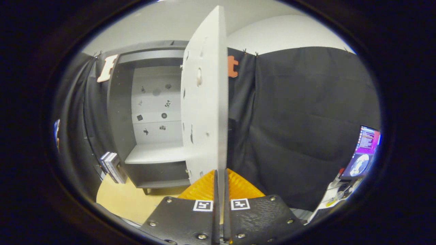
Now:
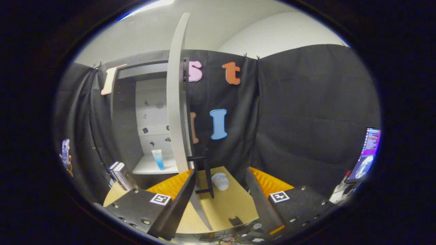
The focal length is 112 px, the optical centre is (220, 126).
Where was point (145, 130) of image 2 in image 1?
[139, 117]
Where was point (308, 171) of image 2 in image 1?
[301, 166]
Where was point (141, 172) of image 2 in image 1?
[133, 161]
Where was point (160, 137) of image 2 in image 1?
[154, 125]
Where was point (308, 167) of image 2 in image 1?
[301, 162]
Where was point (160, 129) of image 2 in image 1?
[155, 117]
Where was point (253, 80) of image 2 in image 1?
[251, 74]
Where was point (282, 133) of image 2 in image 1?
[276, 127]
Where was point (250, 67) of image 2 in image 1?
[248, 62]
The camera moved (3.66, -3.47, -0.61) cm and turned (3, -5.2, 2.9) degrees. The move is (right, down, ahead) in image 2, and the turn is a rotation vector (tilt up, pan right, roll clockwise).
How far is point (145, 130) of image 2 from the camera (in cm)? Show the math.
Match in image 1: (139, 117)
Lens distortion: too large to triangulate
Depth by eye ≈ 66.3 cm
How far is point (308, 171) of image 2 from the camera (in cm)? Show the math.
Match in image 1: (301, 166)
Lens distortion: too large to triangulate
Depth by eye ≈ 52.9 cm
